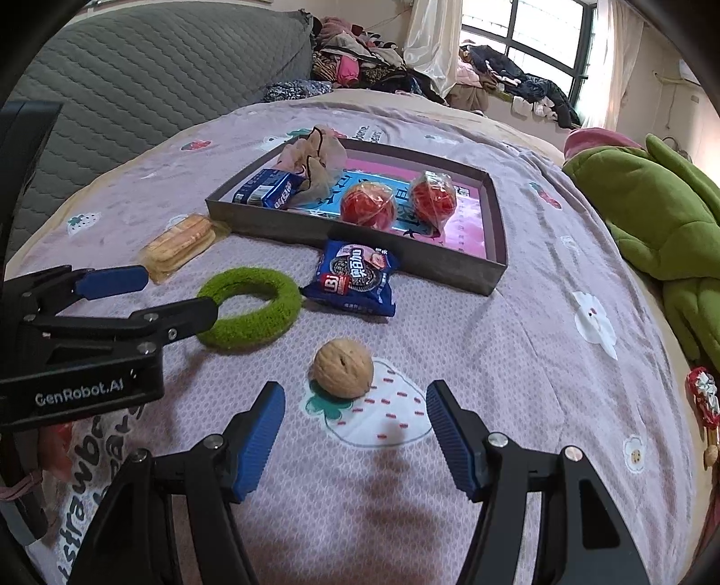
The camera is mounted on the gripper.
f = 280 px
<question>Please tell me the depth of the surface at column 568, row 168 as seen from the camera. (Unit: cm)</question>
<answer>47.0cm, roughly.</answer>
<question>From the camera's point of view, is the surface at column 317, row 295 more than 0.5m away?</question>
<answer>no</answer>
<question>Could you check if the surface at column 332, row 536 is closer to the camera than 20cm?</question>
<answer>yes</answer>
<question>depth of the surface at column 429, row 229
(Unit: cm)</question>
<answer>Around 27.0cm.</answer>
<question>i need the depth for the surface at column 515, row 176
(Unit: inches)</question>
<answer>16.4in.</answer>
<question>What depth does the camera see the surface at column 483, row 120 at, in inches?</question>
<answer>It's roughly 38.2in from the lens.</answer>
